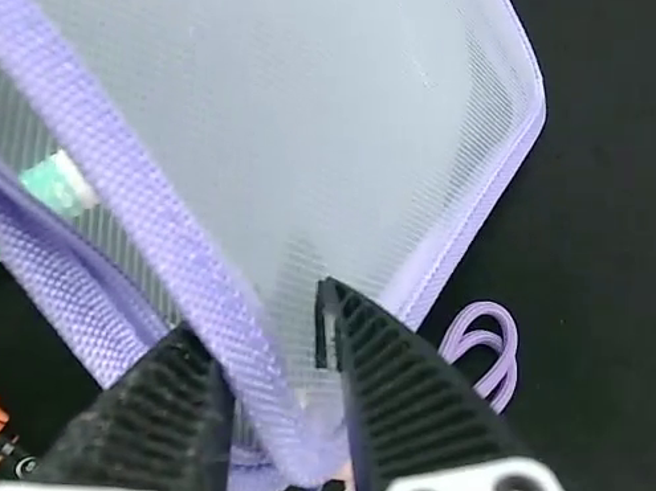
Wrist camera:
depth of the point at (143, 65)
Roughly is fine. 14 centimeters.
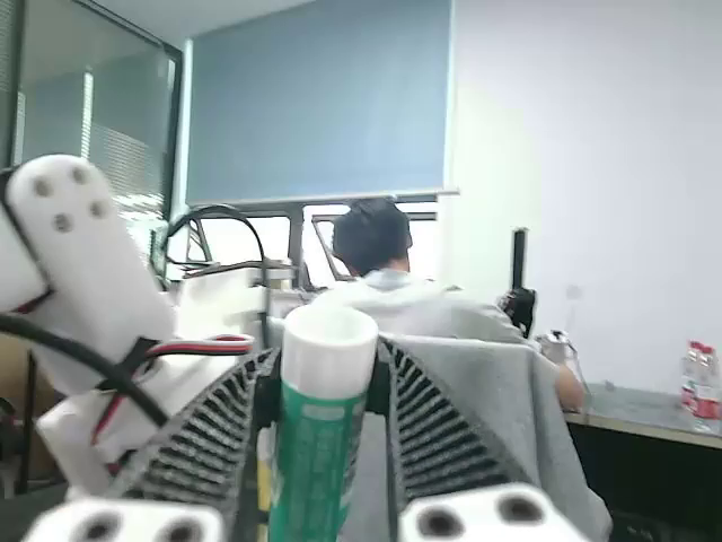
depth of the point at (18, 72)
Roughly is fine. 239 centimeters.
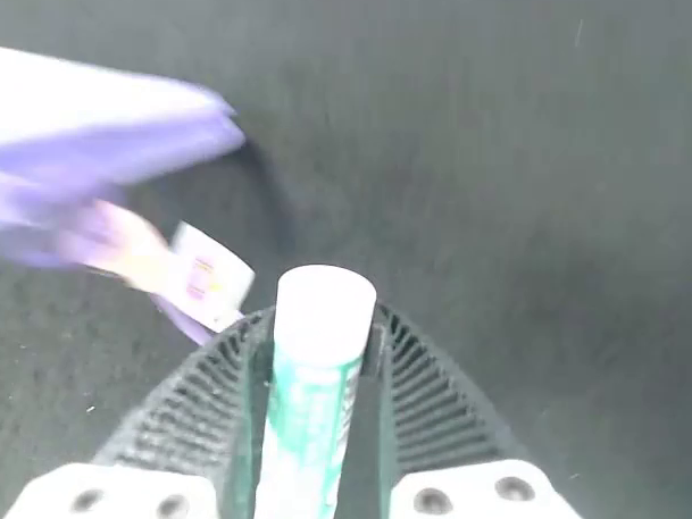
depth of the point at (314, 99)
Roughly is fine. 28 centimeters.
